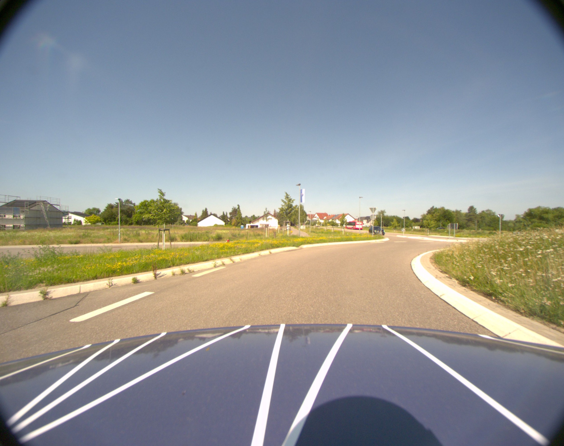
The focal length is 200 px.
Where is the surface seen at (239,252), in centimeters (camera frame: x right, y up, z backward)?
(-221, -137, -994)

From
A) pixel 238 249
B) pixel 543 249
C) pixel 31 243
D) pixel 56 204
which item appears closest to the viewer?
pixel 543 249

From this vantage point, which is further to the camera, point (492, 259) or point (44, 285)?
point (492, 259)

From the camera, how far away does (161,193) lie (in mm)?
13300

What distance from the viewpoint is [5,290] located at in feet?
14.3

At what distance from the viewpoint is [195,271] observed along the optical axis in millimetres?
6854

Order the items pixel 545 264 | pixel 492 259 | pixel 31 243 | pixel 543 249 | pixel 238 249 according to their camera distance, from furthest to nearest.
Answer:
pixel 31 243 > pixel 238 249 > pixel 492 259 > pixel 543 249 > pixel 545 264

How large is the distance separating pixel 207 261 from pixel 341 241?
41.1 ft

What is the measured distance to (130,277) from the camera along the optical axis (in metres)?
5.81

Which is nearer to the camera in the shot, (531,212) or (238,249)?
(238,249)

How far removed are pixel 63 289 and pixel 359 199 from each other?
35230mm

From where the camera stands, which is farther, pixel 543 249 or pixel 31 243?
pixel 31 243

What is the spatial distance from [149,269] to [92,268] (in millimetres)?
1734

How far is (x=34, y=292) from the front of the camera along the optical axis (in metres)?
4.54

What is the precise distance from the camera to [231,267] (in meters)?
8.05

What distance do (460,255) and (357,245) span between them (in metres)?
8.58

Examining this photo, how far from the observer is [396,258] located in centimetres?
992

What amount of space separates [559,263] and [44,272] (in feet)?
42.3

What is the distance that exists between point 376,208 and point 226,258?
18.5 metres

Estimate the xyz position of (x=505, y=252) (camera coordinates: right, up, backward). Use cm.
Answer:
(687, -85, -612)

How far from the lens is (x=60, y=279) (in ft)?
16.6

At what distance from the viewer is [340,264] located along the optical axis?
27.1 ft

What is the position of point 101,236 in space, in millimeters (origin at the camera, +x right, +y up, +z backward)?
(-25140, -1497, -27383)
